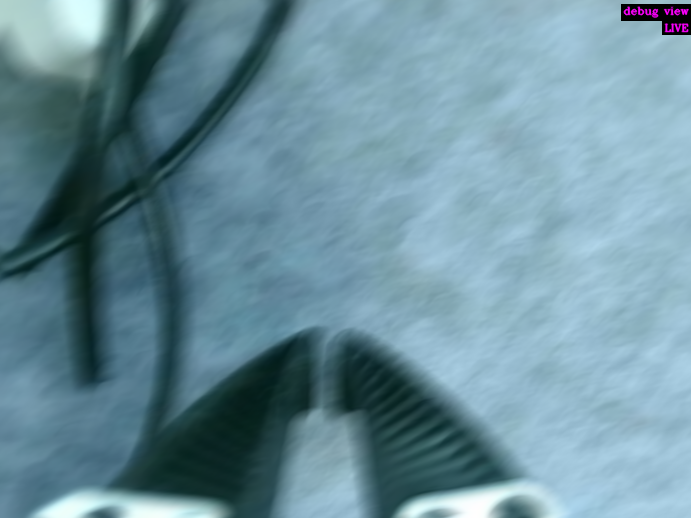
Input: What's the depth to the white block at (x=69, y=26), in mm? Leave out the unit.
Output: 99
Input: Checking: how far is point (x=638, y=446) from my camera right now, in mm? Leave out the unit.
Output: 141
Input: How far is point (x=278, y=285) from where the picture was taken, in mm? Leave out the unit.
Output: 132
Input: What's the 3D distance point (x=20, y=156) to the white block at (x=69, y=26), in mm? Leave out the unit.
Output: 42
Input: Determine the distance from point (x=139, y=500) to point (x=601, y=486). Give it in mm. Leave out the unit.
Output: 124
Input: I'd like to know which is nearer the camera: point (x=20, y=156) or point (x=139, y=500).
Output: point (x=139, y=500)
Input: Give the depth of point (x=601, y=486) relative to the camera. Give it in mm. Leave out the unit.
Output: 140
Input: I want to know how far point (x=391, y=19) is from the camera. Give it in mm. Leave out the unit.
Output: 134
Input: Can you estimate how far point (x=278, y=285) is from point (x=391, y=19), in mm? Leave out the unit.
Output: 77
